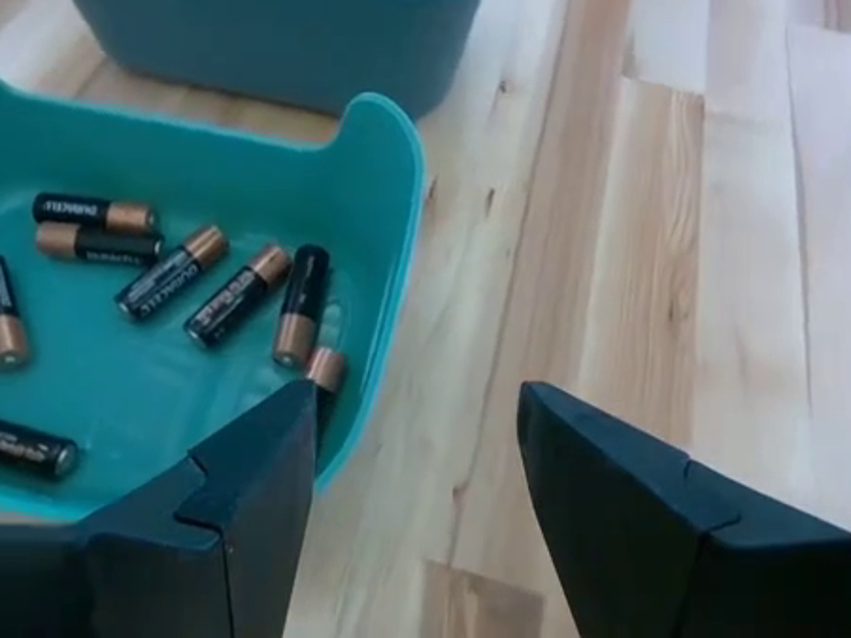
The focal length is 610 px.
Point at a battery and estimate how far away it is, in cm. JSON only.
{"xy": [159, 284], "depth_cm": 23.5}
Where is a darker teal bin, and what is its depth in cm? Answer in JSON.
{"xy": [283, 36], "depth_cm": 25.7}
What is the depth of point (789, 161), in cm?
29.7
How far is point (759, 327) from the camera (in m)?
0.25
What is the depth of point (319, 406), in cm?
21.4
